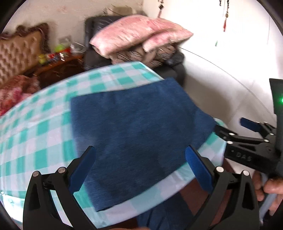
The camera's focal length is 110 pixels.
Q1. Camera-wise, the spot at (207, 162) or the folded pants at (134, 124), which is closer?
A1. spot at (207, 162)

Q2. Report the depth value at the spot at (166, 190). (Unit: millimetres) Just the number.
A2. 166

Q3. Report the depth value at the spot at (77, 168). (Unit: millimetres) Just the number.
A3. 67

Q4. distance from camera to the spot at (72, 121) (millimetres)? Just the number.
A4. 221

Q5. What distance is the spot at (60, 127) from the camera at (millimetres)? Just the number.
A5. 247

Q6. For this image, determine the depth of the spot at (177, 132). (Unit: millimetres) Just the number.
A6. 217

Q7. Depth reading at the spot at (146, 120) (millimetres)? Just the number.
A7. 232

